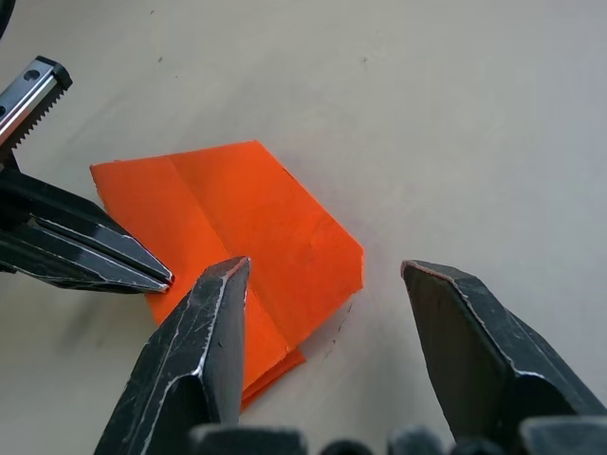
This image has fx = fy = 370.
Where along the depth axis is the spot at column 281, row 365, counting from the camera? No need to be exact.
5 inches
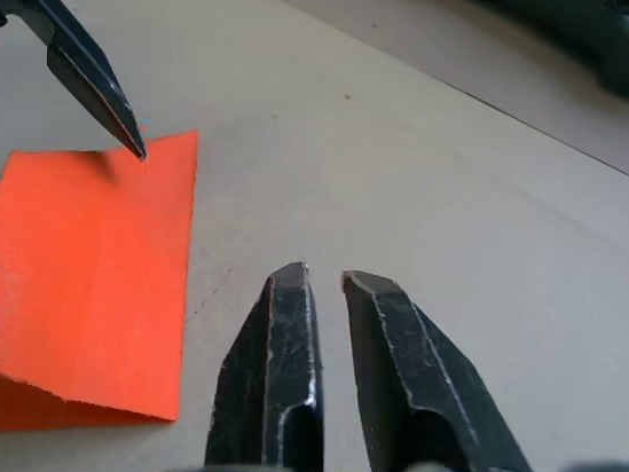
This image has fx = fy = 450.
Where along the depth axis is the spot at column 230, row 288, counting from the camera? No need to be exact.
7 inches
